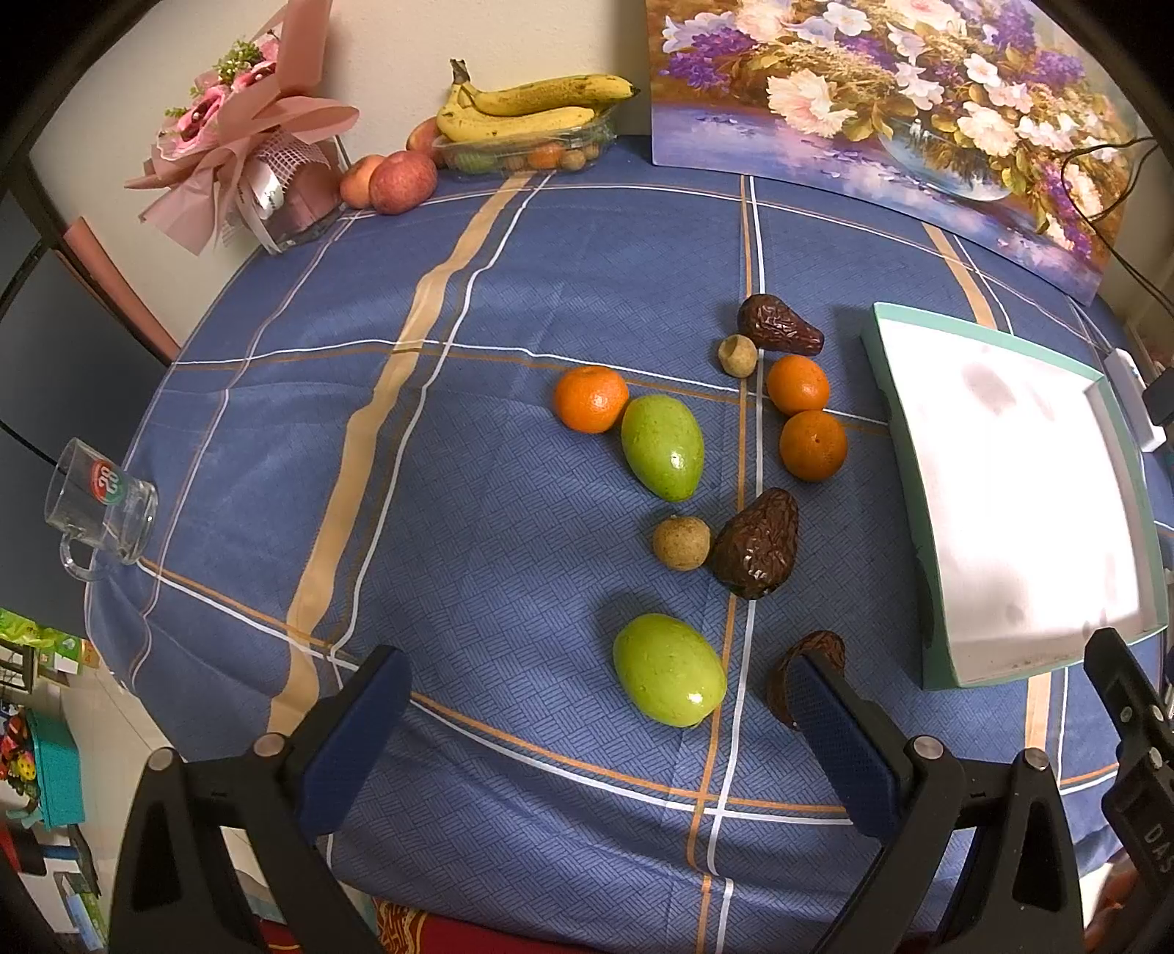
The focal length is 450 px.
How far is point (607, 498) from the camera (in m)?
0.218
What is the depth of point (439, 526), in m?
0.221
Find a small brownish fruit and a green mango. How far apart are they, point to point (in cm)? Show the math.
Small brownish fruit: at (768, 319), depth ~ 21.9 cm
Green mango: at (662, 439), depth ~ 19.4 cm
Gap across the image ~ 10.1 cm
Depth gap = 21.9 - 19.4 = 2.5 cm
Straight-line distance = sqrt(gap across the image**2 + depth gap**2) = sqrt(10.1**2 + 2.5**2) = 10.4 cm
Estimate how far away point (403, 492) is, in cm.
23.1
